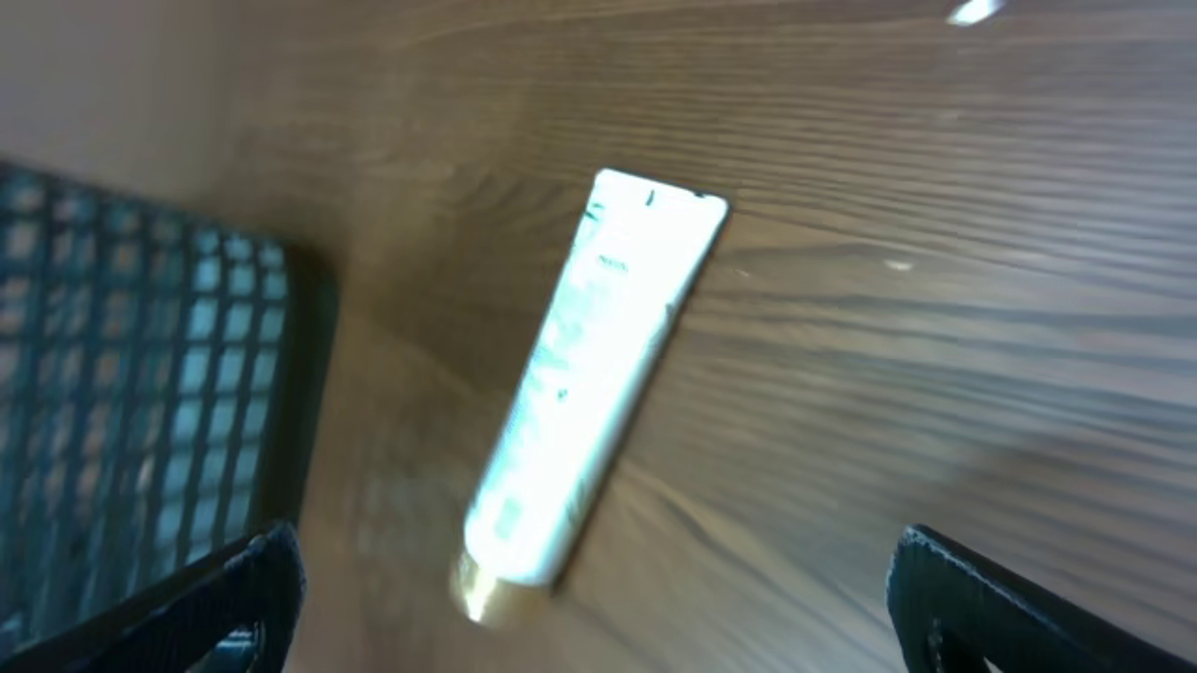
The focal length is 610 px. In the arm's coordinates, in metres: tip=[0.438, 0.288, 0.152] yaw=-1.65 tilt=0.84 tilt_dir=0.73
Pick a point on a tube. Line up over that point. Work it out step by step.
Tube: at (649, 221)
Spot straight below the gripper: (871, 471)
Gap right in the image ~ -0.088 m
Gap up in the image ~ 0.105 m
Image right, in the arm's axes = (cos(yaw), sin(yaw)) = (cos(-1.65), sin(-1.65)) = (-0.079, -0.997)
Image up, in the arm's axes = (-sin(yaw), cos(yaw)) = (0.997, -0.079)
Move = gap right * image right + gap up * image up = -0.088 * (-0.079, -0.997) + 0.105 * (0.997, -0.079) = (0.112, 0.079) m
New position = tip + move = (0.438, 0.288) + (0.112, 0.079) = (0.550, 0.367) m
Length of the move = sqrt(0.112**2 + 0.079**2) = 0.137 m
Lined up before moving (within 0.02 m)? 0.137 >= 0.02, so no
